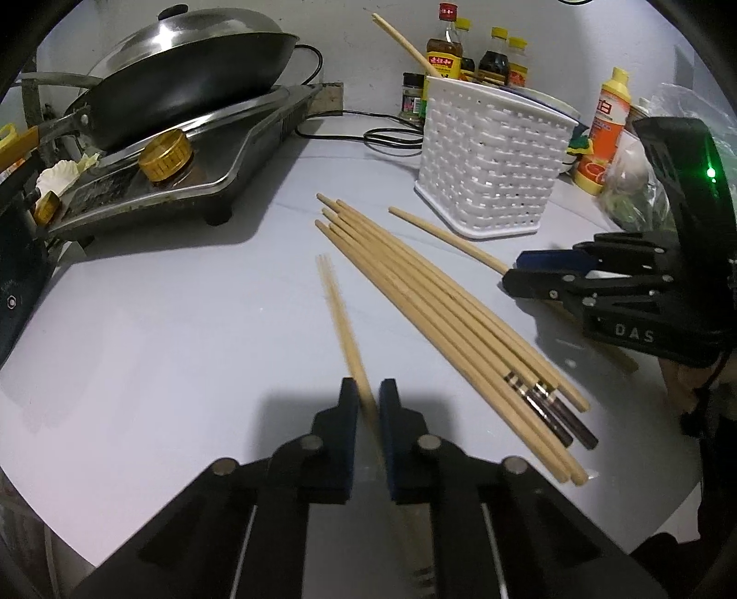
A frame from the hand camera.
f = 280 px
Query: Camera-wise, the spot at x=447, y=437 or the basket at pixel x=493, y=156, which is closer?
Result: The spot at x=447, y=437
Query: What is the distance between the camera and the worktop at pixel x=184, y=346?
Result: Approx. 14.4 centimetres
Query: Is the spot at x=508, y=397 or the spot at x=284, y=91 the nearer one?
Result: The spot at x=508, y=397
